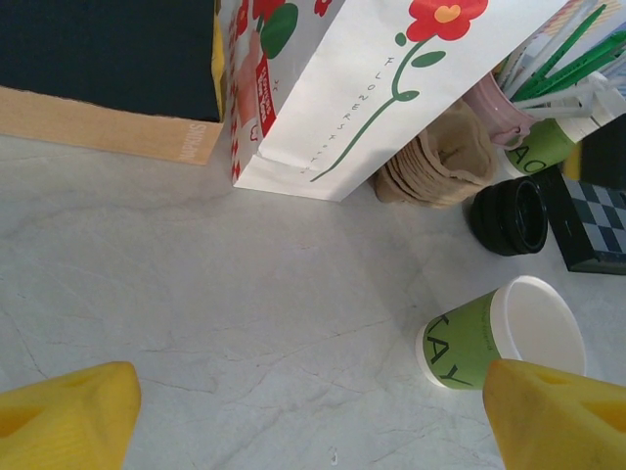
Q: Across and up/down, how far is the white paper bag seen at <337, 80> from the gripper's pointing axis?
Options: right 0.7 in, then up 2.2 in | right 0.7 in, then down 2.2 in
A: right 0.7 in, then up 2.2 in
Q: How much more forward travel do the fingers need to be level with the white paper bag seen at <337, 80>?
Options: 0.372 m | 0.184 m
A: 0.184 m
